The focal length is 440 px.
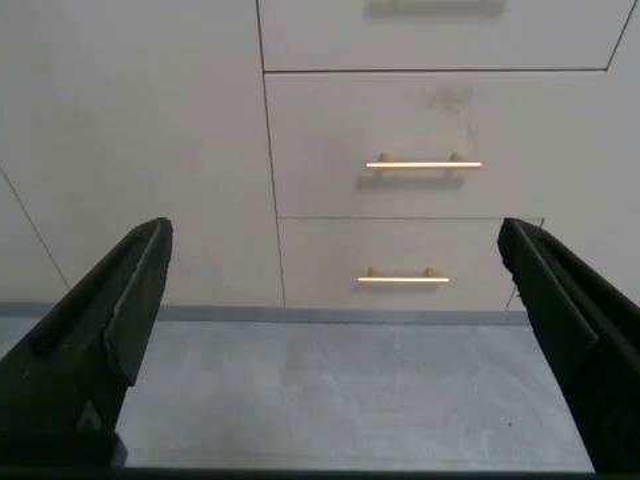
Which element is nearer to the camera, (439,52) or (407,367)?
(439,52)

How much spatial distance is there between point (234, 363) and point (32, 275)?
0.418 meters

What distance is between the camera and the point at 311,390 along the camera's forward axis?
2.523ft

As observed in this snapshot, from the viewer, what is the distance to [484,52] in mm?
527

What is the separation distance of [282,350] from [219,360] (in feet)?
0.384

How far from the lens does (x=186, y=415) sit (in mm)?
728

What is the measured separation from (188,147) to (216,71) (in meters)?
0.122

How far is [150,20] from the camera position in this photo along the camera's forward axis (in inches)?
19.35

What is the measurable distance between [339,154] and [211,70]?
20.4 cm

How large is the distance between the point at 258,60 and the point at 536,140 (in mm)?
392

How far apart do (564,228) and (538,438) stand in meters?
0.356

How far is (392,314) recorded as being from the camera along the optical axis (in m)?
0.883

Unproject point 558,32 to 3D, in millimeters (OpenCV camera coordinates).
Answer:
(277, -241, 512)

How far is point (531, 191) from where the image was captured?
2.201 feet

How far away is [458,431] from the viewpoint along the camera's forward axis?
29.53 inches

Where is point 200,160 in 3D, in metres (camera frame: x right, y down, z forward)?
(-0.171, -0.114, 0.623)

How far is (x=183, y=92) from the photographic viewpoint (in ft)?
1.812

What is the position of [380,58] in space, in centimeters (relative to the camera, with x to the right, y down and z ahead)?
(7.4, -22.0, 52.9)

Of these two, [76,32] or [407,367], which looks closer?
[76,32]

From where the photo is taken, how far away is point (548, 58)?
533 mm

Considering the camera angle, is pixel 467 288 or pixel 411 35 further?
pixel 467 288
